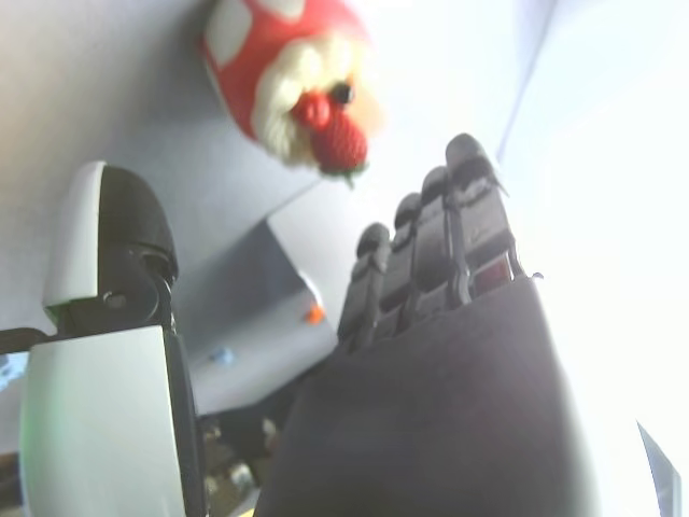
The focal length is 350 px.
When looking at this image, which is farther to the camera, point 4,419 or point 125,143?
point 4,419

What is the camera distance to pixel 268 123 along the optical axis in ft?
0.42

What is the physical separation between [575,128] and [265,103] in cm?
28.8

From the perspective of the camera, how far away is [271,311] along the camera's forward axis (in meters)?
0.41

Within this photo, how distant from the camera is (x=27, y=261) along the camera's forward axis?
171mm

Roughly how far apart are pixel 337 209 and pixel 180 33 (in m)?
0.13

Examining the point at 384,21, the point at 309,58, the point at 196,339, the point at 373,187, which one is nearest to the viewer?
the point at 309,58

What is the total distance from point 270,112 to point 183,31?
1.90 inches

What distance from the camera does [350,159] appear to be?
140 millimetres

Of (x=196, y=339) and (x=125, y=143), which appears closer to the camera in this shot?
(x=125, y=143)

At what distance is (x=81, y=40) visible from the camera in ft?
0.37

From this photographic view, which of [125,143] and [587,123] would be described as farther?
[587,123]

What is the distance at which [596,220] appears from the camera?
36.5 centimetres

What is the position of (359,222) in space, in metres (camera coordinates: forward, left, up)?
(0.240, 0.006, 0.036)

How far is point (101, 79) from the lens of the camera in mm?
127

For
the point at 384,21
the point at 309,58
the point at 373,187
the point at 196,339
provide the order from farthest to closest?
the point at 196,339 → the point at 373,187 → the point at 384,21 → the point at 309,58

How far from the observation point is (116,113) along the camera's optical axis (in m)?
0.14

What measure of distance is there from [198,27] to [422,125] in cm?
16.5

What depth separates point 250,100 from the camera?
0.13 metres

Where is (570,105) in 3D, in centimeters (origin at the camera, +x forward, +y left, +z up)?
(28.9, -16.6, 14.0)

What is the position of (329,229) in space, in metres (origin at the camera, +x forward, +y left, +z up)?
(0.241, 0.026, 0.031)

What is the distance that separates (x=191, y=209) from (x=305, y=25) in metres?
0.13

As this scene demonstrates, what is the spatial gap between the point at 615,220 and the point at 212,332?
1.374 feet
